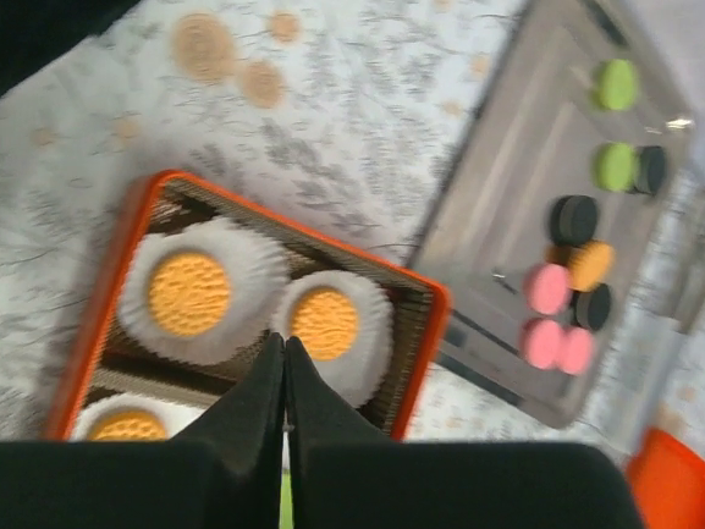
> If you stretched a string from point (x=264, y=265) straight to point (x=42, y=122), how long would it be, in centimetres?
14.5cm.
> How far from point (x=645, y=284) is point (x=115, y=161), in centimetres?
53.1cm.
> What's the range from the camera to point (x=428, y=116), in centimetres?
39.6cm.
> What's the camera depth reading for point (x=645, y=284), in centimetres?
57.7cm.
> hey which is further back, point (x=29, y=506) or point (x=264, y=265)
Point (x=264, y=265).
> Measure how far point (x=171, y=110) and point (x=428, y=116) are from each other. (in centimetres)
19.0cm.
